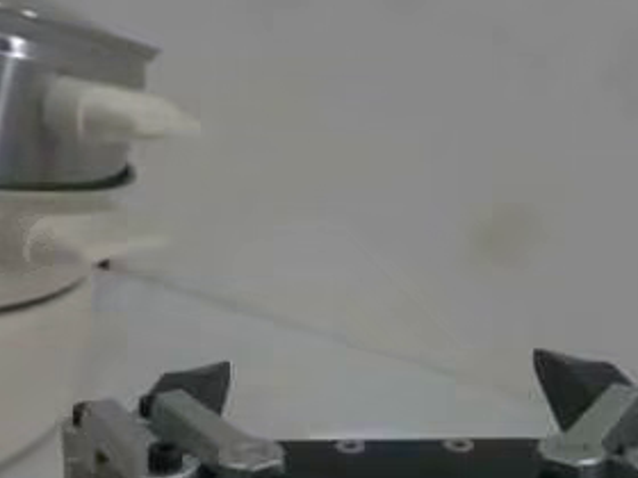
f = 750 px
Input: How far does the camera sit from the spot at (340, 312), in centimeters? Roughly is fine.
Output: 71 cm
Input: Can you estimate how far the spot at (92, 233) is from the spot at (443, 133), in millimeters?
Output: 398 mm
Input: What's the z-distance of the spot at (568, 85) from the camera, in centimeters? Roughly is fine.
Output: 64 cm
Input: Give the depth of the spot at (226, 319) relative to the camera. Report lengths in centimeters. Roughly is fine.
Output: 69 cm
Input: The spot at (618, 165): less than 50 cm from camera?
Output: No
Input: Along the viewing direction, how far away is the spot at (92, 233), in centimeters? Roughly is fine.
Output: 34 cm
